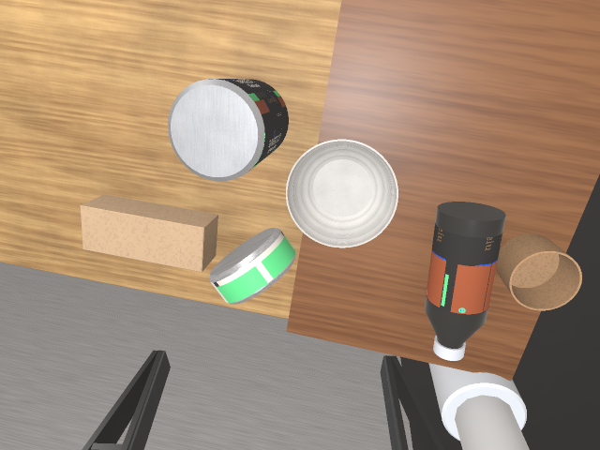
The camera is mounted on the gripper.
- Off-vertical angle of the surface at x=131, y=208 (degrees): 0 deg
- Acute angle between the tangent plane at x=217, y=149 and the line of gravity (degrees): 90 deg
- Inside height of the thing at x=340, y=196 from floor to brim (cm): 2.7 cm
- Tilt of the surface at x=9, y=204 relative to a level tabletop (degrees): 0 deg
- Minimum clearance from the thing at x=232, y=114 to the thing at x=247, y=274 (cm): 6.7 cm
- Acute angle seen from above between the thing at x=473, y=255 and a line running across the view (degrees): 90 deg
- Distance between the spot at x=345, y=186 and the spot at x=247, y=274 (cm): 13.0 cm
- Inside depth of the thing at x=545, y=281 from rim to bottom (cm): 4.0 cm
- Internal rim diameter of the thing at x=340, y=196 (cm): 10.1 cm
